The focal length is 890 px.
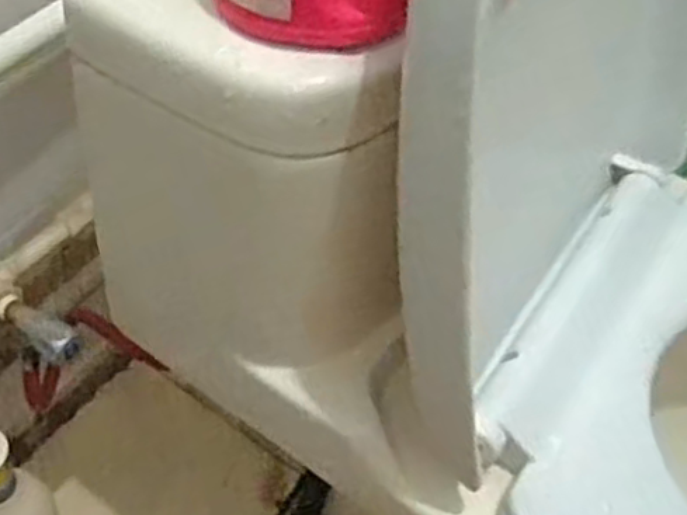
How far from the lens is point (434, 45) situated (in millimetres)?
347

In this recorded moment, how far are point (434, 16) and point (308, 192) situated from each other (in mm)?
138

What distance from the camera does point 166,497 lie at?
955mm

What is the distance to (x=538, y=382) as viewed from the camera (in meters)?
0.566

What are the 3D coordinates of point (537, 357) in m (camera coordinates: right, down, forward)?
(0.112, 0.060, 0.578)

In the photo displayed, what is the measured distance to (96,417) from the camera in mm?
965

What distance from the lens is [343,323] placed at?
0.523 m

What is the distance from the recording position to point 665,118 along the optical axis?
0.683 meters

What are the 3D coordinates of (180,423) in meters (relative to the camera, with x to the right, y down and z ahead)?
(-0.184, 0.181, 0.968)

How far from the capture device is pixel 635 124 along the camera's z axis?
679mm

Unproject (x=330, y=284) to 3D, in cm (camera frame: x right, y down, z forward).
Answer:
(-1.1, 1.4, 50.3)

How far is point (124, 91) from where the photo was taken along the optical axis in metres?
0.458

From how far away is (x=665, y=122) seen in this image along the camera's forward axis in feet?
2.246
